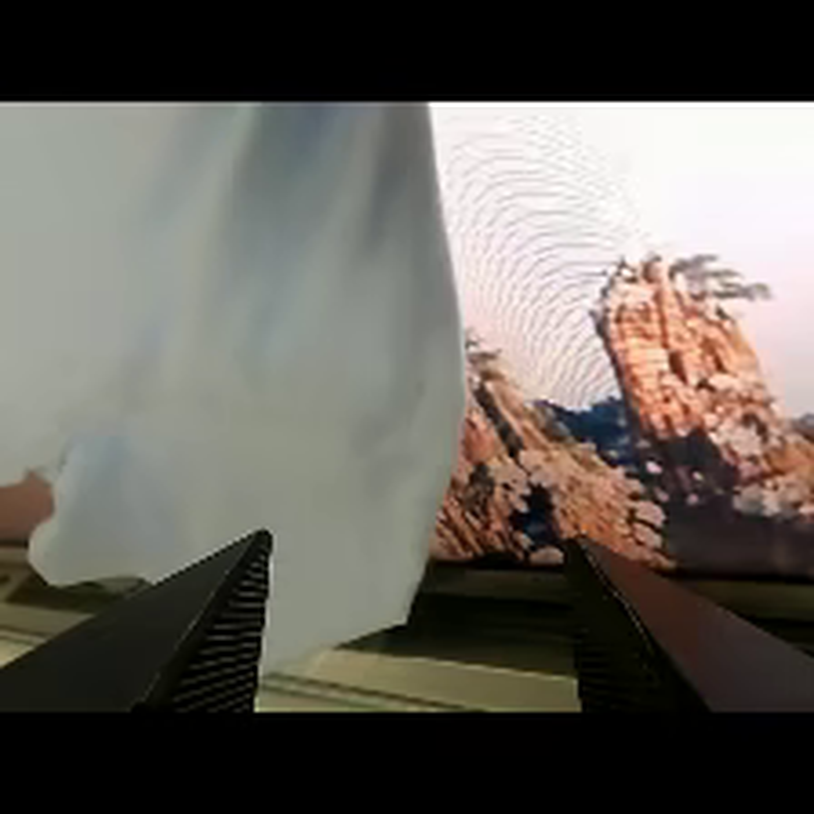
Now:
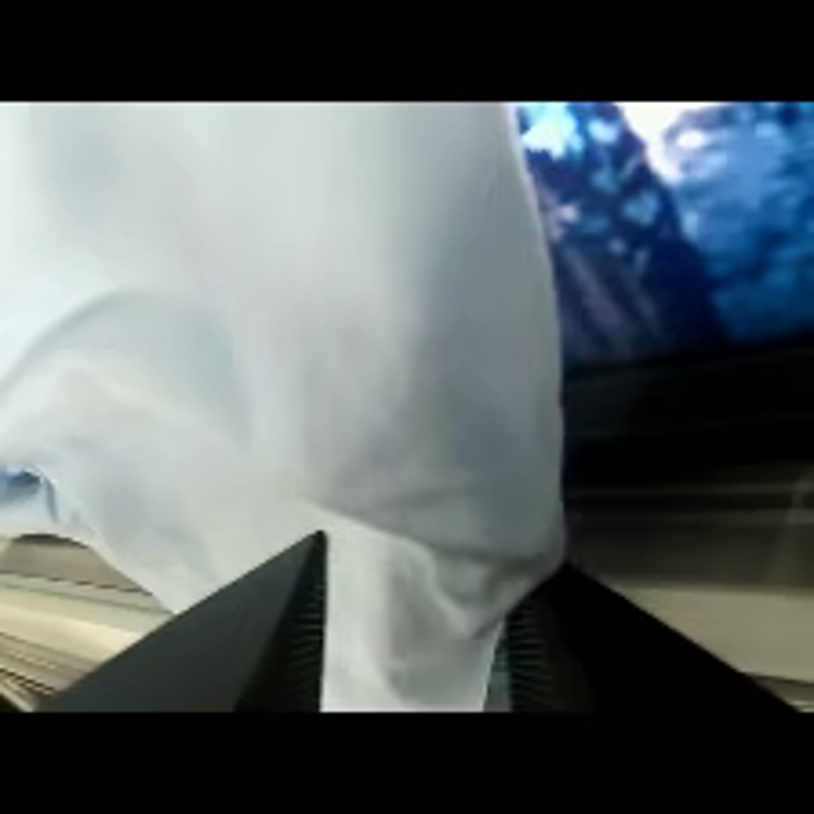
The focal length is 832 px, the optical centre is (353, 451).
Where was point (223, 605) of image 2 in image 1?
on the gripper
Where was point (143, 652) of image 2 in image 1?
on the gripper
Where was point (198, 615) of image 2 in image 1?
on the gripper
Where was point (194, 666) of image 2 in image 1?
on the gripper
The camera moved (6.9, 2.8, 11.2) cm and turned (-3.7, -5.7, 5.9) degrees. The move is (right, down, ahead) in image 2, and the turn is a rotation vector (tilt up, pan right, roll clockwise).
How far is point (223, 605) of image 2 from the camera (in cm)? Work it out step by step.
Same point in image 1: it moves with the camera, so can't triangulate
Depth by eye ≈ 13.5 cm
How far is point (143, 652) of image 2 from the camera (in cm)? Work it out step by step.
Same point in image 1: it moves with the camera, so can't triangulate
Depth by eye ≈ 11.8 cm
